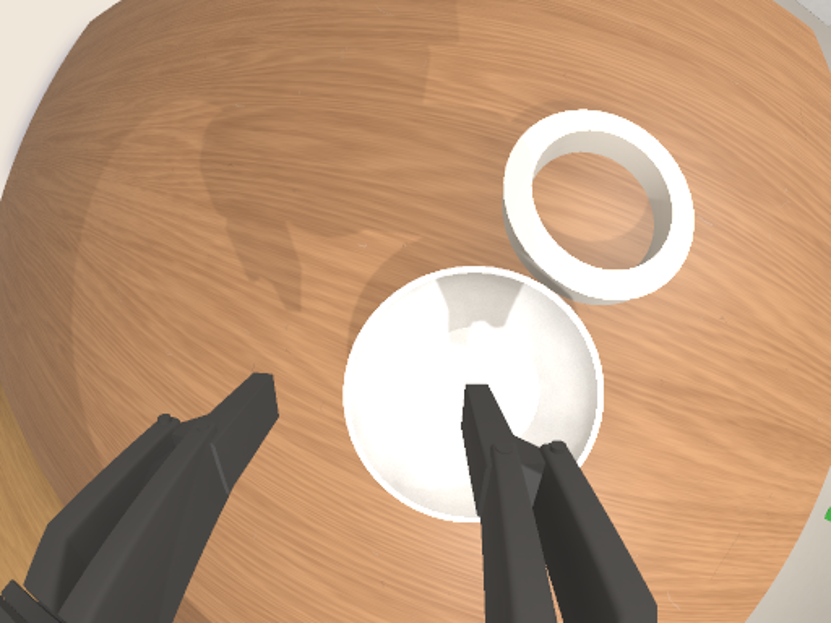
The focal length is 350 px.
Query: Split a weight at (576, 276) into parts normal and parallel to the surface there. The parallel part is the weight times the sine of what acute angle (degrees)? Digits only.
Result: 0
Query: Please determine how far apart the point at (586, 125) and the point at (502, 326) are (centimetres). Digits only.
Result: 11.7
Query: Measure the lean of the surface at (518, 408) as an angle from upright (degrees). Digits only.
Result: 90
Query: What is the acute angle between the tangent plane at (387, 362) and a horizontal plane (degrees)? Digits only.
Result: 47
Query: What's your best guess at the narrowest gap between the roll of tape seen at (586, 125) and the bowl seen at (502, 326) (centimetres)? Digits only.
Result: 0.8
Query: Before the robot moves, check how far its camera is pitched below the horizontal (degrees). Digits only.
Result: 77
